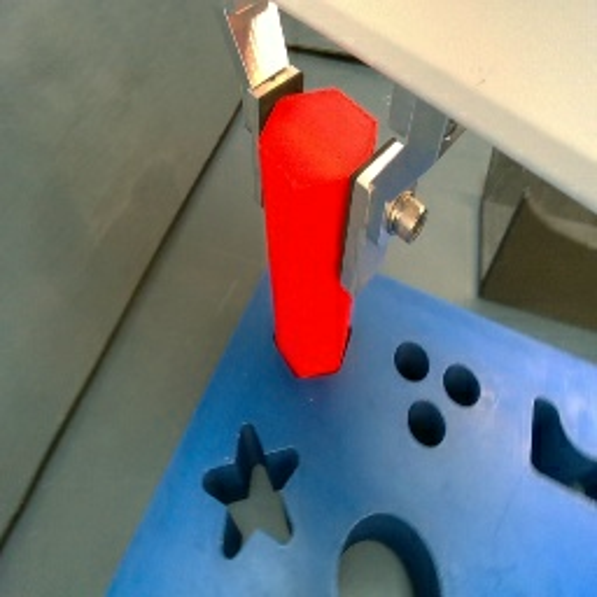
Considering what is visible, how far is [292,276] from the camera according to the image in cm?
14.1

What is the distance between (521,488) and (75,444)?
9.94 inches

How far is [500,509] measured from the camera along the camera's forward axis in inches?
6.26

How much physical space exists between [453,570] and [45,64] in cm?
33.7

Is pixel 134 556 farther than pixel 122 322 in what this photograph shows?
No

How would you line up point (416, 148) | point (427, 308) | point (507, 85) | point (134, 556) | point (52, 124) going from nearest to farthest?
point (507, 85)
point (416, 148)
point (134, 556)
point (427, 308)
point (52, 124)

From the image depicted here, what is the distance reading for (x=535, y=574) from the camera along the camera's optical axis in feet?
0.486

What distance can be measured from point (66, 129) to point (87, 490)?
0.614ft

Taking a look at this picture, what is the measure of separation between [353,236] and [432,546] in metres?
0.108

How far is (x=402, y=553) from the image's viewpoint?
176 millimetres

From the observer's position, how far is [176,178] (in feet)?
1.044

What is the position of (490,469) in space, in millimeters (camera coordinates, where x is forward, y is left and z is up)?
(167, -92, -58)

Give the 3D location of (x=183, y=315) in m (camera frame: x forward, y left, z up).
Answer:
(0.275, 0.082, -0.008)

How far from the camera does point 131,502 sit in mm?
216

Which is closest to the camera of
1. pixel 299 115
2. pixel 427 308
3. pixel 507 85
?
pixel 507 85

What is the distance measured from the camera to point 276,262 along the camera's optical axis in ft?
0.481

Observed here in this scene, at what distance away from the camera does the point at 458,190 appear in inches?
12.87

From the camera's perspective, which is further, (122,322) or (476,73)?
(122,322)

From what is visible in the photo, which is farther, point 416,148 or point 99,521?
point 99,521

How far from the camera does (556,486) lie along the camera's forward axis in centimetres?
16.3

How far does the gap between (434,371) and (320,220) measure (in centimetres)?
10.6

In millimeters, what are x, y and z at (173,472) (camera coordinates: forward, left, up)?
(173, 56, -61)

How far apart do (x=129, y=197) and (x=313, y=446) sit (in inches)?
8.28
